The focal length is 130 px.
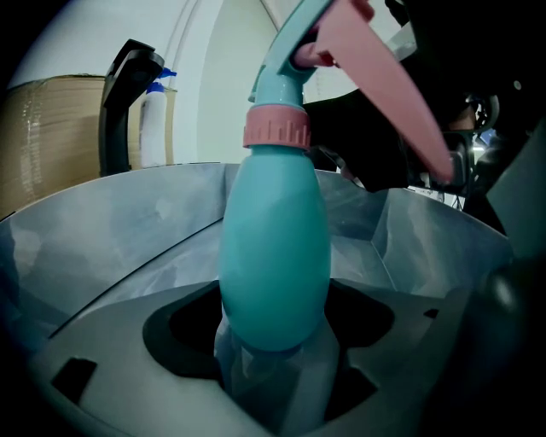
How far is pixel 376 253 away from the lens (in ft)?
0.668

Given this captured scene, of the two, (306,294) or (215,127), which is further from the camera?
(215,127)

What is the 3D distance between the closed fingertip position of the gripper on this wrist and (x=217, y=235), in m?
0.182

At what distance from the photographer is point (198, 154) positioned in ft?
1.118

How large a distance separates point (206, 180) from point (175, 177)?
71mm

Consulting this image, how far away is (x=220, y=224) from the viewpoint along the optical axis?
0.288 m

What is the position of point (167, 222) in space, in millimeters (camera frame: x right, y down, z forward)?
(-169, 8, 172)

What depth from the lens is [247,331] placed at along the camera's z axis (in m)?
0.064

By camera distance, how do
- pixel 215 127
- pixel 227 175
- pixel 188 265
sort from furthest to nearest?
pixel 215 127 → pixel 227 175 → pixel 188 265

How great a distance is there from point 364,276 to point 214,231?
11.07 inches

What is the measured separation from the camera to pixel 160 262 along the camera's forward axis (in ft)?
0.502

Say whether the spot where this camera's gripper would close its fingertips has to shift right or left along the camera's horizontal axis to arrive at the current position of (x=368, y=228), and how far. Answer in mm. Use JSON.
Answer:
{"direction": "right", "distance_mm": 190}

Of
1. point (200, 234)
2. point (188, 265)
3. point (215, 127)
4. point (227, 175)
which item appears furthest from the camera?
point (215, 127)

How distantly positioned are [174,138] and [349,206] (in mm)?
438

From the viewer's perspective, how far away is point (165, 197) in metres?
0.160

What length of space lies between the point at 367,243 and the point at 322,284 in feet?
0.788

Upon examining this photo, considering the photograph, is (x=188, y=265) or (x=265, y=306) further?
(x=188, y=265)

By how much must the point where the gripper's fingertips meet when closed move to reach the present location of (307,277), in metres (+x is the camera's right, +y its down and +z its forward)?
(0.008, -0.024, -0.053)

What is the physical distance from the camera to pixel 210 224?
0.899ft

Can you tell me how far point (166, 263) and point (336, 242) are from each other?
0.961 feet

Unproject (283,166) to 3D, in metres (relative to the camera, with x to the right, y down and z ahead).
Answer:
(0.005, -0.022, 0.053)

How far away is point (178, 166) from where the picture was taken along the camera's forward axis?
16.9 centimetres

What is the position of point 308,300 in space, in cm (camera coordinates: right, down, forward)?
(1.8, 4.3, 5.9)

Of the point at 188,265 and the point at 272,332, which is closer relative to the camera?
the point at 272,332

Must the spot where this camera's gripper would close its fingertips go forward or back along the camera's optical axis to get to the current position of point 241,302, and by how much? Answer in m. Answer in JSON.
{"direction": "back", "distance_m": 0.051}

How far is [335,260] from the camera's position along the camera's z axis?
0.607 feet

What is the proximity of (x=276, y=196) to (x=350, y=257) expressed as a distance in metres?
0.206
